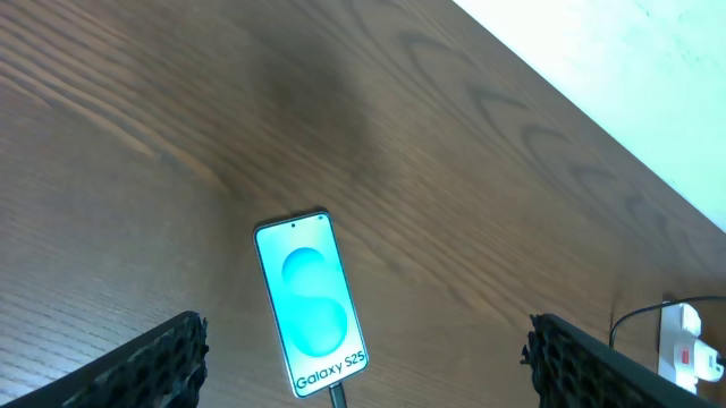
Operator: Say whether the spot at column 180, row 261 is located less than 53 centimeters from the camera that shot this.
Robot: yes
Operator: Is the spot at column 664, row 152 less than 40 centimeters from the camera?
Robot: no
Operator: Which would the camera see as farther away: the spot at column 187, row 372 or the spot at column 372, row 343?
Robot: spot at column 372, row 343
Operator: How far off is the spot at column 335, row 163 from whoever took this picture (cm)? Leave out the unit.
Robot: 35.7
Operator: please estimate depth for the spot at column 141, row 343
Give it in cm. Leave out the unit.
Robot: 7.4
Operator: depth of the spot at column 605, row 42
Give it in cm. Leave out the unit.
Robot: 45.8
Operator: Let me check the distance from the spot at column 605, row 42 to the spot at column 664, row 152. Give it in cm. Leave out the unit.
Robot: 25.1
